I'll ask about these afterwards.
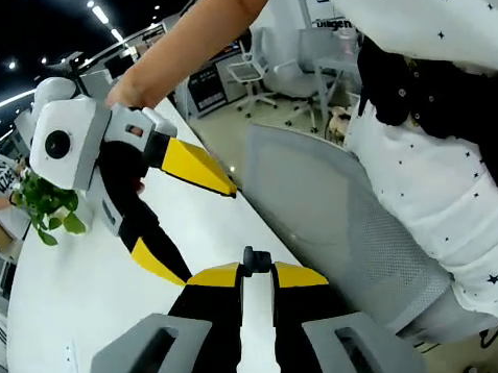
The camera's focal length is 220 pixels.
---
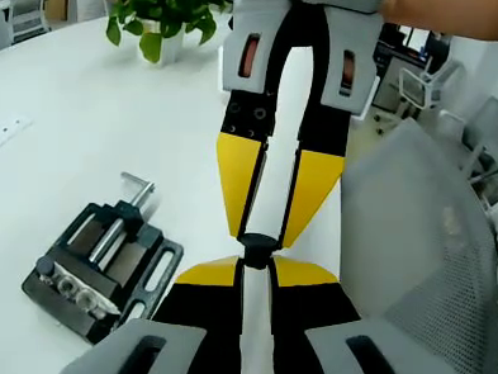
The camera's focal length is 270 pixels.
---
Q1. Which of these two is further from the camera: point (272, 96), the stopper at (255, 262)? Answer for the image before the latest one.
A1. point (272, 96)

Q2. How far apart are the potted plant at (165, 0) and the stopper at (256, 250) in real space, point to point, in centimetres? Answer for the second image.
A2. 67.4

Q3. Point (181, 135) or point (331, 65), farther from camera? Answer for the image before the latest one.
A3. point (331, 65)

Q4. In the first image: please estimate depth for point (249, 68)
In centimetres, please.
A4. 216.0

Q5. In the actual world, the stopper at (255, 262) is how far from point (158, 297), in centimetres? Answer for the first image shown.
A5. 35.6

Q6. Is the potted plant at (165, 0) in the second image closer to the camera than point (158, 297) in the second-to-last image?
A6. No.

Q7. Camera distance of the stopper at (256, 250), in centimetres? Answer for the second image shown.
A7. 12.6

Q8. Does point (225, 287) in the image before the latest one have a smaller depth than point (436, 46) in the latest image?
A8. Yes.

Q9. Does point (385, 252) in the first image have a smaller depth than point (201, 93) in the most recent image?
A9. Yes.

